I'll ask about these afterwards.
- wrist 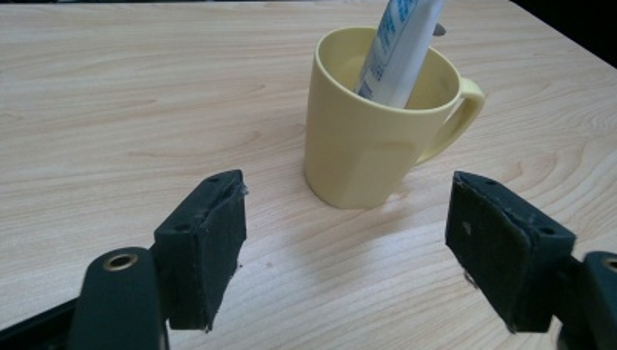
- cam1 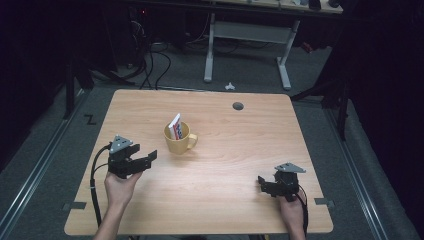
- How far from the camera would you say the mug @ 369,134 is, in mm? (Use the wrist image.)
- 179 mm
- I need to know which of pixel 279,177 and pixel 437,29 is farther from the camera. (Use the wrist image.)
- pixel 437,29
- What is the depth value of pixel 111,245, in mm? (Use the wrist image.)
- 202 mm
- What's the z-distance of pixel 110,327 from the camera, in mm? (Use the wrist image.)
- 50 mm
